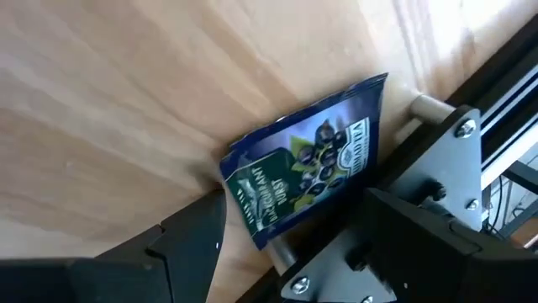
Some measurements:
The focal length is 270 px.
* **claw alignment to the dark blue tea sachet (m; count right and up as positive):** 0.002, 0.009
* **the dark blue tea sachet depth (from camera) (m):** 0.104
